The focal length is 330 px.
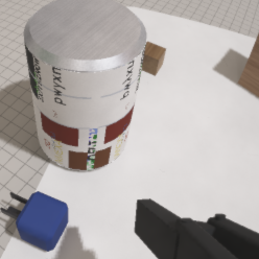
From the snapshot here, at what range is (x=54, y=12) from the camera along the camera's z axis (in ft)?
0.623

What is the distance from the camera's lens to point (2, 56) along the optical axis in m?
0.319

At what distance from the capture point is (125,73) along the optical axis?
0.595 ft

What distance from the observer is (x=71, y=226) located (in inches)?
8.83

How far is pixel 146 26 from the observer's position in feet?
1.234

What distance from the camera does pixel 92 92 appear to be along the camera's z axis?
18.0 cm

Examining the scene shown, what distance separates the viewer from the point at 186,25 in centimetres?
38.8

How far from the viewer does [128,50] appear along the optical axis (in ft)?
0.576
